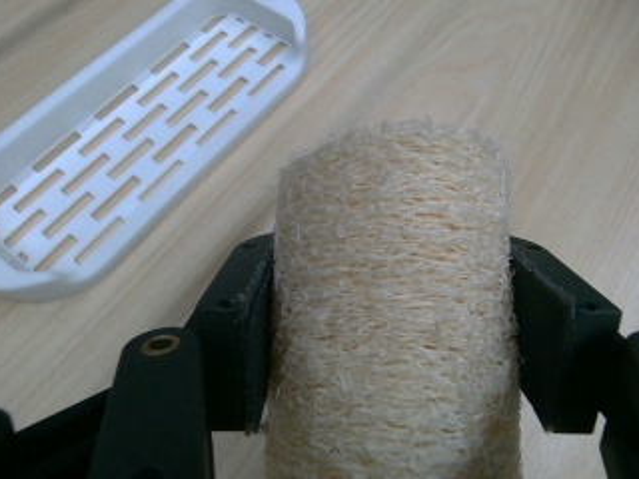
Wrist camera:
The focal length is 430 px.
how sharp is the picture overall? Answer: a bit soft and grainy
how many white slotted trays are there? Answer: there is one white slotted tray.
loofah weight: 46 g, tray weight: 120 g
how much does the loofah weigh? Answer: the loofah weighs 46 g.
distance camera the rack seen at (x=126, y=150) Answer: 7.1 inches
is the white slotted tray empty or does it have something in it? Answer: the part of the white tray in view is empty.
